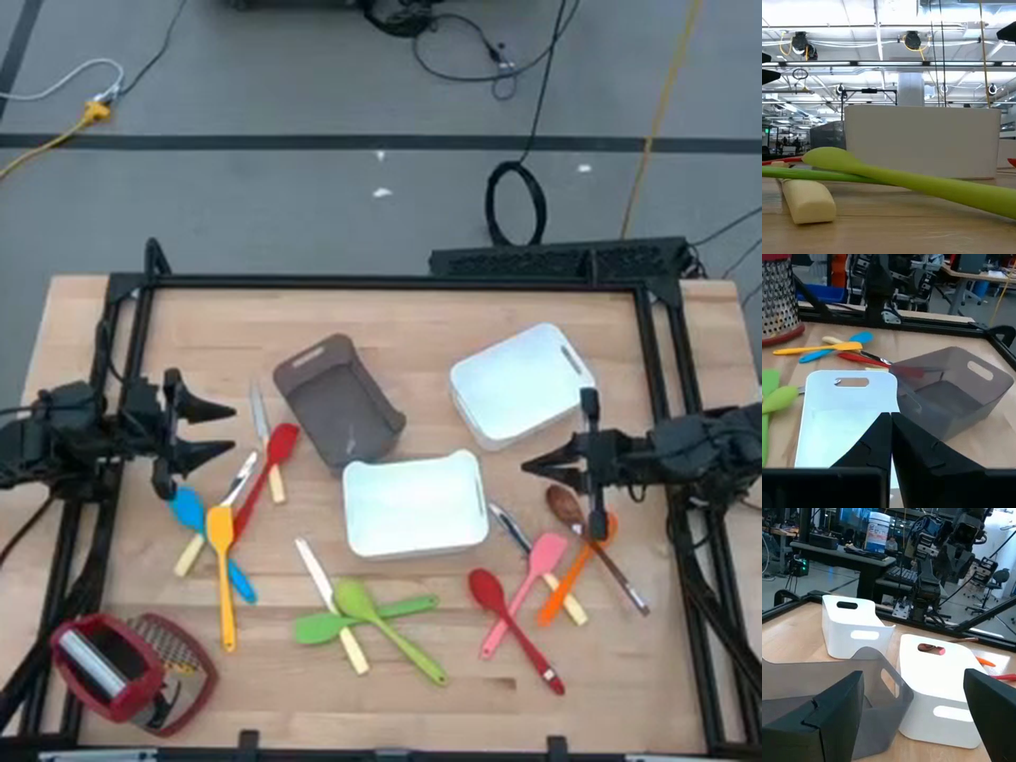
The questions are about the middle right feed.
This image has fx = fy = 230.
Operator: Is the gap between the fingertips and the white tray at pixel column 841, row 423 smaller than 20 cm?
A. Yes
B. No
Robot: B. No
